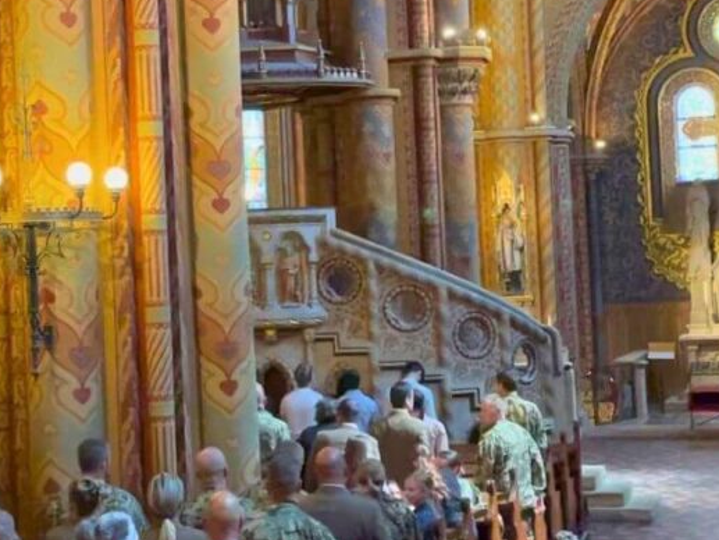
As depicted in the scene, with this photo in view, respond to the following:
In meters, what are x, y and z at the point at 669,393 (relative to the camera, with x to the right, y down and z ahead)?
(5.86, 2.33, 33.59)

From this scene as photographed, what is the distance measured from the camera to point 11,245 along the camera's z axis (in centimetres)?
1083

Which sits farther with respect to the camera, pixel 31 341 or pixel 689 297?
pixel 689 297

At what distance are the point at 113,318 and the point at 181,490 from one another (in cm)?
305

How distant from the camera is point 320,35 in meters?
21.4

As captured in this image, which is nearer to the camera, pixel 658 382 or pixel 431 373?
pixel 431 373

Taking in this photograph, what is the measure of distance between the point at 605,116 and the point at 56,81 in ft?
89.4

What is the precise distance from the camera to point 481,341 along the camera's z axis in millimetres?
19784

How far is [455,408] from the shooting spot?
2004cm

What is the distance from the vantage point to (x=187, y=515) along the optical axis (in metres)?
9.48

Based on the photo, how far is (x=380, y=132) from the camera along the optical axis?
21.1m

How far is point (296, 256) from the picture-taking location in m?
18.3

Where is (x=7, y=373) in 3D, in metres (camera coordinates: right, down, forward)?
(-2.24, 0.66, 11.04)

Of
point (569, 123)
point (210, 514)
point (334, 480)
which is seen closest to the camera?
point (210, 514)

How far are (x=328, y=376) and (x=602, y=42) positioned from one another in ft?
62.8

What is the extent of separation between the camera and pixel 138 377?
11.1m

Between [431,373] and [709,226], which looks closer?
[431,373]

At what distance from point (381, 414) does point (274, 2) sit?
537 centimetres

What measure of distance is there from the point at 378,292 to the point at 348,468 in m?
9.55

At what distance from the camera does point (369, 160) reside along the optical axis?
69.3 feet

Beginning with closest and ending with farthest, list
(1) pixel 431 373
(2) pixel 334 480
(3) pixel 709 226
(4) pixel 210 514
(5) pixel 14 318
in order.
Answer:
(4) pixel 210 514 → (2) pixel 334 480 → (5) pixel 14 318 → (1) pixel 431 373 → (3) pixel 709 226

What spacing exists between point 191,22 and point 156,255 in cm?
159

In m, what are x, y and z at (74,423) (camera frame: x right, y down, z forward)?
(-1.76, 0.95, 10.73)
